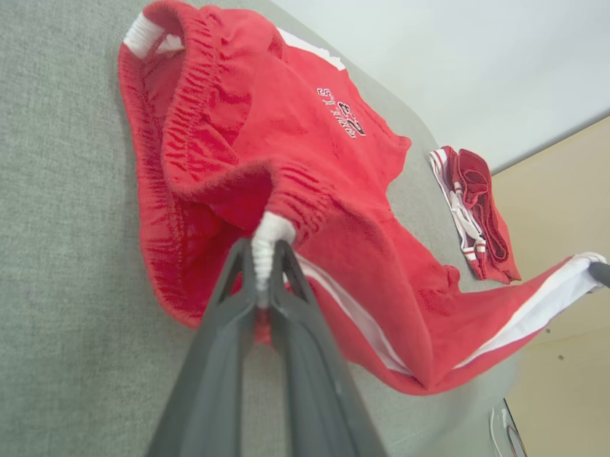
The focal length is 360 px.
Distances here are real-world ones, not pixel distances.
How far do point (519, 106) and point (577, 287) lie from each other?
102.8cm

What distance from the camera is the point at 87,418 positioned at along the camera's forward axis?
0.11 meters

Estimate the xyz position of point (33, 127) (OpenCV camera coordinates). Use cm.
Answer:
(-11.0, -4.2, 12.5)

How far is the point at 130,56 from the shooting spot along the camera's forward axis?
166 mm

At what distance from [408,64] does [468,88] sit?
229mm

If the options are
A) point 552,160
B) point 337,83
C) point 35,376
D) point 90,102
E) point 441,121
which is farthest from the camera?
point 552,160

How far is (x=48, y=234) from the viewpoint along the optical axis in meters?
0.12

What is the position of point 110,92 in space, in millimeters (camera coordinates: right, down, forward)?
(-96, -69, 161)

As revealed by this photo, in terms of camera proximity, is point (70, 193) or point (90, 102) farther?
point (90, 102)

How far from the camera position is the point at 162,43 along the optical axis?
0.564 feet

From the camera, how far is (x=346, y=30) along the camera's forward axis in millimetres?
701

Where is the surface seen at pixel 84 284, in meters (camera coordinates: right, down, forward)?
(-0.085, 0.021, 0.122)

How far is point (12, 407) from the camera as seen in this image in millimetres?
94

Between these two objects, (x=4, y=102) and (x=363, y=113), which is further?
(x=363, y=113)

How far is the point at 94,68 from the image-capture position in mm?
158

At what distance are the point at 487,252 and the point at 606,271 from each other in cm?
21.2

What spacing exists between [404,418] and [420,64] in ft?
2.61

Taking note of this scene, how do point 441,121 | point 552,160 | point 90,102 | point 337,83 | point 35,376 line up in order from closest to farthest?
point 35,376, point 90,102, point 337,83, point 441,121, point 552,160

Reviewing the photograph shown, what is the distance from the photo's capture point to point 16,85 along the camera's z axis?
0.13 metres

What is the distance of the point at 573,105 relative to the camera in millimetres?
1172

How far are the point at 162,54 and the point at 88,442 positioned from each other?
179 millimetres

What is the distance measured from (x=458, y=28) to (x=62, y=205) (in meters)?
0.88
